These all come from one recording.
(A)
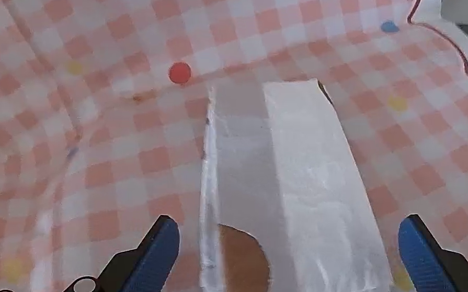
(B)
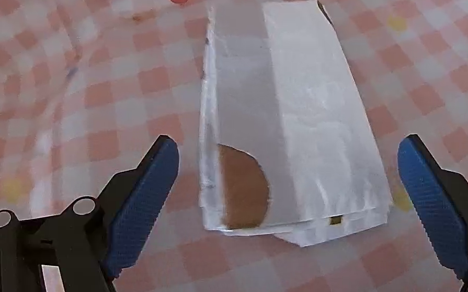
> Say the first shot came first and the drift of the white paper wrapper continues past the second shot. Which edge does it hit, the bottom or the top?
the top
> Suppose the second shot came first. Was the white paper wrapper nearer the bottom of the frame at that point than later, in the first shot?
no
